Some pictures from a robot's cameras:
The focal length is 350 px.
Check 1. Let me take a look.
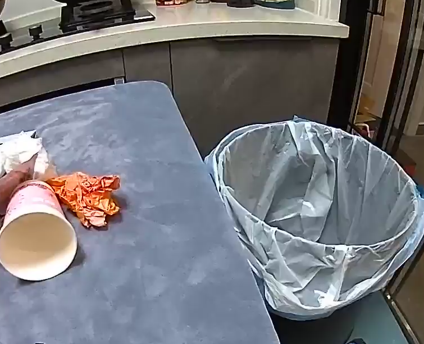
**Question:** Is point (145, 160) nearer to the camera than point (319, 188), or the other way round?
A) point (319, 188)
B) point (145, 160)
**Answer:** B)

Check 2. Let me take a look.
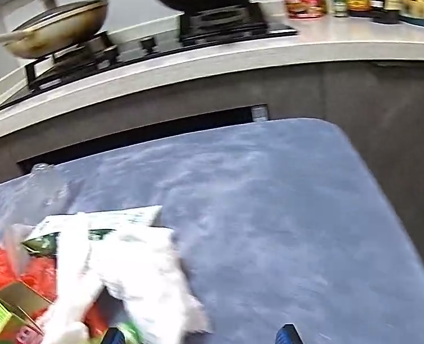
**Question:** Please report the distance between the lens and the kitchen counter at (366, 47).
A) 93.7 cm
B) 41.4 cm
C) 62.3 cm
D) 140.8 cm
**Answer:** C)

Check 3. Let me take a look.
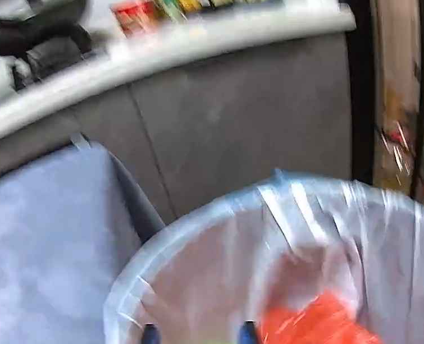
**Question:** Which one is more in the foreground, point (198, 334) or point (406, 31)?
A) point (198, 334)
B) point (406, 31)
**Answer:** A)

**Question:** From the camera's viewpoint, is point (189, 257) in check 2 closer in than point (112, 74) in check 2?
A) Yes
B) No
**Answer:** A)

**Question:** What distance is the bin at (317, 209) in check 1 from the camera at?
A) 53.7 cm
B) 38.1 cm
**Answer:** A)

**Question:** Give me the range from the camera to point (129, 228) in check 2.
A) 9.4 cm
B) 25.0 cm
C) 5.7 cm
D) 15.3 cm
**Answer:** B)

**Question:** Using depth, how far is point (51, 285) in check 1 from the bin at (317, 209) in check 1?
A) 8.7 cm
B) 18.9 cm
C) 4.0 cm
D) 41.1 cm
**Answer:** D)

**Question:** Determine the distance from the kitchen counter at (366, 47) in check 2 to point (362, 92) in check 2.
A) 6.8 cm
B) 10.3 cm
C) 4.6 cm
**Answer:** B)

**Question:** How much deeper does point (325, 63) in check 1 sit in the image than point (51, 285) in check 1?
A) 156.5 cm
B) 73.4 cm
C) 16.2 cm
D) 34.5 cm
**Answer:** B)

